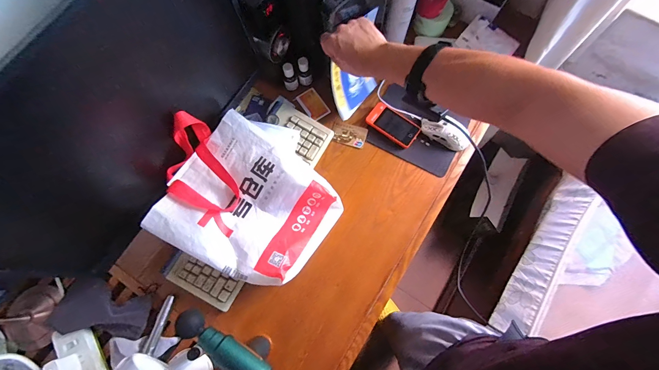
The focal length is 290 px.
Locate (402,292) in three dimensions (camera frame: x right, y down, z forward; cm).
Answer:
(33.8, 49.5, 135.0)

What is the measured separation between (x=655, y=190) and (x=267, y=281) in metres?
0.524

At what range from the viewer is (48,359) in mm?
601

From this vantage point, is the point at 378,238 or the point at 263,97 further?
the point at 263,97

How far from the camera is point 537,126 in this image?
0.308 metres

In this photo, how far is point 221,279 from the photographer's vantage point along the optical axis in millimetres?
617

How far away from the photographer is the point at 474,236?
1.199m

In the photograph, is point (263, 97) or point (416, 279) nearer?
point (263, 97)

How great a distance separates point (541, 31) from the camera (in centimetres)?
70.0

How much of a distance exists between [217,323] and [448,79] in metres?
0.617

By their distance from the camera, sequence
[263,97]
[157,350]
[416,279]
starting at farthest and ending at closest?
[416,279] → [263,97] → [157,350]

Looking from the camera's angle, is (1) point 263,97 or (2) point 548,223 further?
(2) point 548,223

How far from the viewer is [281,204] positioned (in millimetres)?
616

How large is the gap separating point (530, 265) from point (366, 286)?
553 millimetres

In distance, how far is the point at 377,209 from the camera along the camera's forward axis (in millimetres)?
688

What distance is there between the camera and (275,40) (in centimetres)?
62.3

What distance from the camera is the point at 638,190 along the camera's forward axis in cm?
21.7

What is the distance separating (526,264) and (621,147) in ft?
2.564

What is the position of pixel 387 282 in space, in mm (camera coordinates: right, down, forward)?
(125, 211, 636)

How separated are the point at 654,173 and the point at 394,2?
1.986 feet

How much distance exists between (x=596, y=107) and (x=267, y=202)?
522 mm

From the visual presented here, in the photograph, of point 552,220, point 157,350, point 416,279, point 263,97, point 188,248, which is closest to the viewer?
point 188,248

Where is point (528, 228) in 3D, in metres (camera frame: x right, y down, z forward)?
(0.697, 0.151, 1.030)
